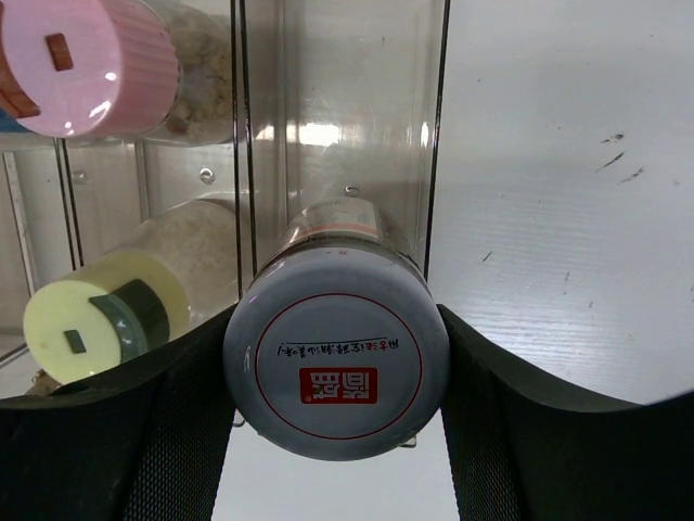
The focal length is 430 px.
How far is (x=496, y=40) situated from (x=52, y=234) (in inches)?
10.86

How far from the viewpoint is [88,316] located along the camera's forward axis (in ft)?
0.479

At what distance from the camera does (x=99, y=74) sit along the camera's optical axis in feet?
0.398

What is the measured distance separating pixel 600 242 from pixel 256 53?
0.210 metres

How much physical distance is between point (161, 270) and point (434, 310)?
116mm

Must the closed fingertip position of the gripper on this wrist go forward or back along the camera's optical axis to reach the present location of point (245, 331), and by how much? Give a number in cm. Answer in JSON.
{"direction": "back", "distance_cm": 4.0}

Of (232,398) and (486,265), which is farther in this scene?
(486,265)

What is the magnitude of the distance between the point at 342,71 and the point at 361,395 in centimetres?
16.8

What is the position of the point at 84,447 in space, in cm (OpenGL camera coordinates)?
(-3.9, -2.7, -6.0)

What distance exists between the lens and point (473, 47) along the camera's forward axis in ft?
0.687

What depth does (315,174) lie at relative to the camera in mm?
234

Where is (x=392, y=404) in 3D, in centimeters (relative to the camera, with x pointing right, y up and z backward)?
(1.0, -4.0, -11.5)

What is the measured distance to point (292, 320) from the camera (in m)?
0.107

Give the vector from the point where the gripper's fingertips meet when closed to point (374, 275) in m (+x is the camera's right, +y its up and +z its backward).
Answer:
(0.010, 0.015, 0.045)

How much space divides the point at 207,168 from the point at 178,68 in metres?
0.096

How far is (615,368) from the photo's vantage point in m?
0.255

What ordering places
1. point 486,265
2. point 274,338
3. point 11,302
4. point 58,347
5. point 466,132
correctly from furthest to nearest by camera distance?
point 11,302, point 486,265, point 466,132, point 58,347, point 274,338

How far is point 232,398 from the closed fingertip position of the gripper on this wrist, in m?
0.047

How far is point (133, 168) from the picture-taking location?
0.791 ft

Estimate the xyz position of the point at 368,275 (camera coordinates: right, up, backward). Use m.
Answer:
(0.003, -0.004, -0.104)

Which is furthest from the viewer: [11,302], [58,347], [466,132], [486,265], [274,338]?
[11,302]

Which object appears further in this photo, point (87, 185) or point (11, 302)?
point (11, 302)

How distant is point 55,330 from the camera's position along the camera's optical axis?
14.9 centimetres

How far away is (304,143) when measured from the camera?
230mm

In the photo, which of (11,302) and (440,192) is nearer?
(440,192)

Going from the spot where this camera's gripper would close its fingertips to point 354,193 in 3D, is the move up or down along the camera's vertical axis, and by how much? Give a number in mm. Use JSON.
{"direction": "up", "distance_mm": 54}

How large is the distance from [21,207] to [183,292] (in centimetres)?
15.9
